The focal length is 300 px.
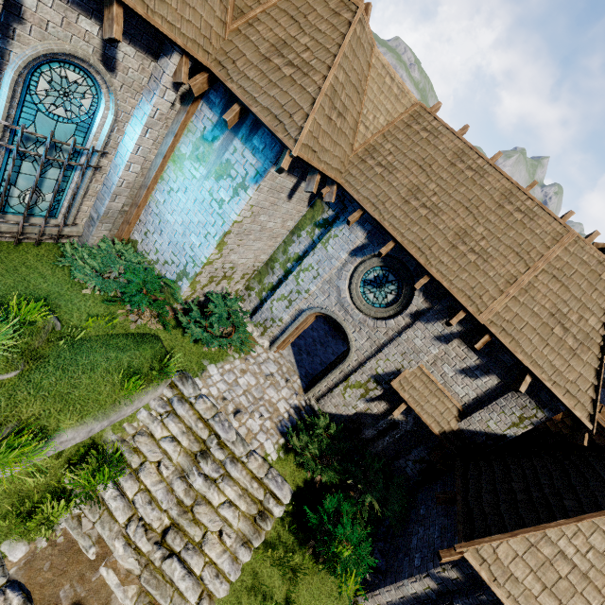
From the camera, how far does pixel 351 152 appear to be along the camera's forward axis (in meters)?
9.00

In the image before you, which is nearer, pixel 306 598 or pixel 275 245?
pixel 306 598

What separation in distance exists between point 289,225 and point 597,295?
28.6 ft

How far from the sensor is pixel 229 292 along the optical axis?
10117 millimetres

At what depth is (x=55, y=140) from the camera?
6168mm

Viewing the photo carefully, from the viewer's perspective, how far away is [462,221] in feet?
27.7

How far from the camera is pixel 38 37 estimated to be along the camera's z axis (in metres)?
5.09

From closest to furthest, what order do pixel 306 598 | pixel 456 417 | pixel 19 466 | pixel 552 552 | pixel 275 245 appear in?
pixel 19 466 → pixel 552 552 → pixel 306 598 → pixel 456 417 → pixel 275 245

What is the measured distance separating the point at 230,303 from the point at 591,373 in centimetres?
981

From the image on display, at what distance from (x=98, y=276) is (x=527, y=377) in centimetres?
1131

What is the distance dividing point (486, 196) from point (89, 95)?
1004cm

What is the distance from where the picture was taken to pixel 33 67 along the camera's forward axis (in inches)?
212

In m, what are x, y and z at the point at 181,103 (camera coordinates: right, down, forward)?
(-3.03, -5.01, 7.61)

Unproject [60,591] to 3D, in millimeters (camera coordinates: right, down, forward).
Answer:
(-4559, 5430, 5688)

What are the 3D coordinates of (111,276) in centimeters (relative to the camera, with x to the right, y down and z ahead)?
(-522, -71, 825)

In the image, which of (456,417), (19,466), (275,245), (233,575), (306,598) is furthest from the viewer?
(275,245)

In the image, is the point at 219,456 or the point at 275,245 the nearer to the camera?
the point at 219,456

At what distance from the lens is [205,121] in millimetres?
7641

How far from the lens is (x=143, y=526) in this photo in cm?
675

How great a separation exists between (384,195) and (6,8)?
8.15m

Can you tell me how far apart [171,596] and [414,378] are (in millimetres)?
7730

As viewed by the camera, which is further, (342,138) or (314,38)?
(342,138)

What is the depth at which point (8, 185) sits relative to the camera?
20.5ft
